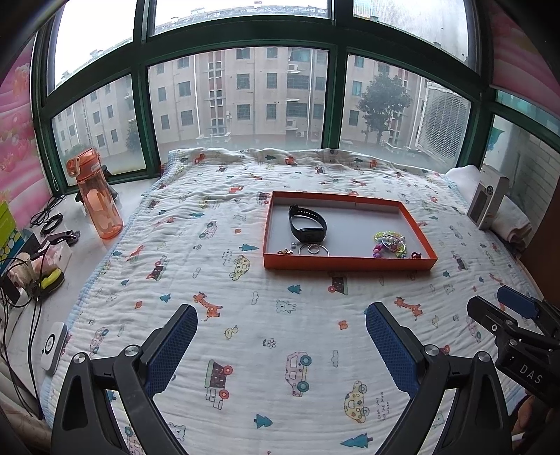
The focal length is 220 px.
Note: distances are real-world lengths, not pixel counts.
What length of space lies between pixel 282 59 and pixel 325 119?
23.2cm

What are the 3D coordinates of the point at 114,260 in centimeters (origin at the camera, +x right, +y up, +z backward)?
(-32.5, -3.4, -32.8)

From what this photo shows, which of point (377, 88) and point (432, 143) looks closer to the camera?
point (377, 88)

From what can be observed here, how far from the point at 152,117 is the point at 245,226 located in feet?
1.792

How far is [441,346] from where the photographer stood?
21.2 centimetres

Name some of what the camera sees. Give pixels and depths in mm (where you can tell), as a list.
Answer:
- black wristband (307, 228)
- white carton (487, 203)
- orange tray (350, 261): 308 mm
- orange water bottle (95, 193)

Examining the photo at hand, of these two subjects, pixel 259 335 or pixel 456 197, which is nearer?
pixel 259 335

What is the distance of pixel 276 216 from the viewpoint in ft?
1.402

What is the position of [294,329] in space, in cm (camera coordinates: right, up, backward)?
(1.7, -10.6, -25.0)

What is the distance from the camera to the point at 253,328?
0.250m

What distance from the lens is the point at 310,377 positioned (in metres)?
0.203

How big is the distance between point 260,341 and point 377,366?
5.71 inches

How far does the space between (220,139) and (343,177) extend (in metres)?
0.405

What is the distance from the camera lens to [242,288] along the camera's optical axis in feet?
0.974

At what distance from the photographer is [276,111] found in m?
0.569

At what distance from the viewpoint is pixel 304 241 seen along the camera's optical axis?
0.368 m

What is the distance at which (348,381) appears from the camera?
196 millimetres

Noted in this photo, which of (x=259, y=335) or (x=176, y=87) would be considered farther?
(x=176, y=87)
